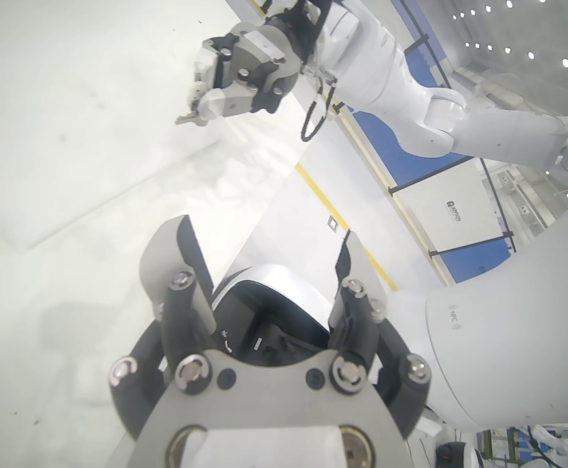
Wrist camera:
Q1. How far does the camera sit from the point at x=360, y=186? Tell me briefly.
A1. It's roughly 264 cm from the lens.

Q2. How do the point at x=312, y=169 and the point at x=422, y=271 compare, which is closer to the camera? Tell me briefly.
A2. Closer: the point at x=312, y=169

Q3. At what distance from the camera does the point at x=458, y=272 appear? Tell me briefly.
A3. 395 cm or so.

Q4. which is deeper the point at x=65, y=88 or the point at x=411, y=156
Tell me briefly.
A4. The point at x=411, y=156 is the farther one.

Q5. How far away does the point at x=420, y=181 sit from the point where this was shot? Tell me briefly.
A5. Close to 316 cm.

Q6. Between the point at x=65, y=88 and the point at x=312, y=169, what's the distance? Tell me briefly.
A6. Close to 187 cm.

